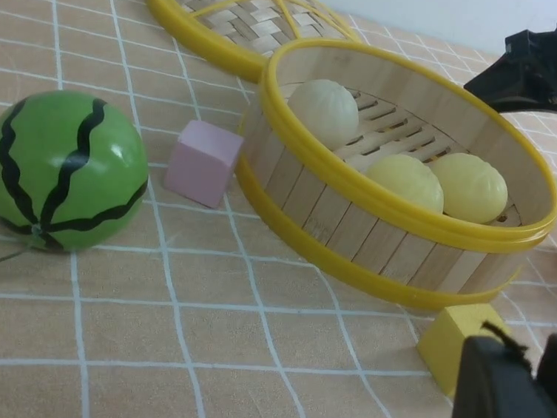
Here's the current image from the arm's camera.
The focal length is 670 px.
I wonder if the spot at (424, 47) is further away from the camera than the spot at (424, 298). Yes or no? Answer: yes
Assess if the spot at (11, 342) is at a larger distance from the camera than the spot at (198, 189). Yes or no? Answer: no
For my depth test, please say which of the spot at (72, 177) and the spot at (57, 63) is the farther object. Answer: the spot at (57, 63)
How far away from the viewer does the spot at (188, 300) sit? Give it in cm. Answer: ~34 cm
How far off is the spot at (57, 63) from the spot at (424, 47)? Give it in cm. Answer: ~51 cm
